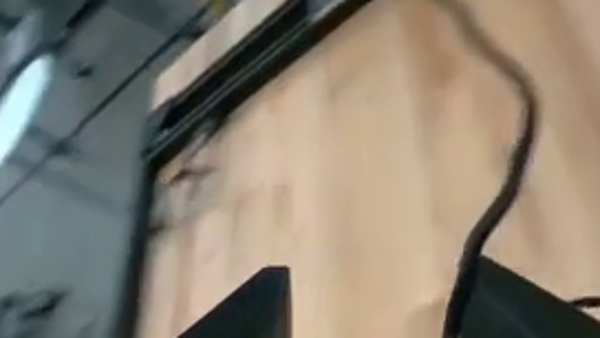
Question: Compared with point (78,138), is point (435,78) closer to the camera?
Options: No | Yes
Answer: Yes

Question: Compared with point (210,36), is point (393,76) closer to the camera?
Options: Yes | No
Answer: Yes

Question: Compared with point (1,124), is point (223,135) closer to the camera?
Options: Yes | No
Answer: Yes

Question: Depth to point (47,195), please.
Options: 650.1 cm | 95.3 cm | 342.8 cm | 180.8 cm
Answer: 342.8 cm

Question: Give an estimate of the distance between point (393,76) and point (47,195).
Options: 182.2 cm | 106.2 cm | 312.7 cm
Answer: 312.7 cm

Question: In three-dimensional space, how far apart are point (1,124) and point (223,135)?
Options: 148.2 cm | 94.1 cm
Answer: 148.2 cm

